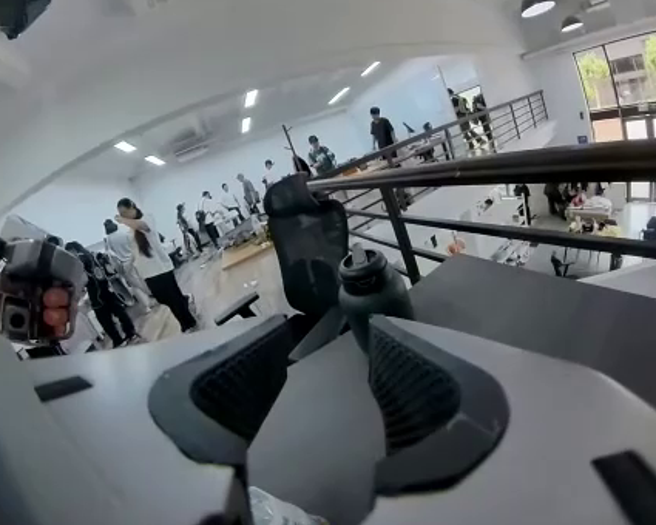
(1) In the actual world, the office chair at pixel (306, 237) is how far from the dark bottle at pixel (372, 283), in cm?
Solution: 65.7 centimetres
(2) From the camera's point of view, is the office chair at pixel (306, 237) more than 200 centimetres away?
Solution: No
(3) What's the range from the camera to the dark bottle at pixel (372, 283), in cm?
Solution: 41.0 centimetres
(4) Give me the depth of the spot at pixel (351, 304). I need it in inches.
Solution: 17.2 inches
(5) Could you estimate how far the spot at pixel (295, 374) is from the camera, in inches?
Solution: 21.1 inches
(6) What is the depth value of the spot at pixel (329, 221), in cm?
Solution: 91.1 centimetres
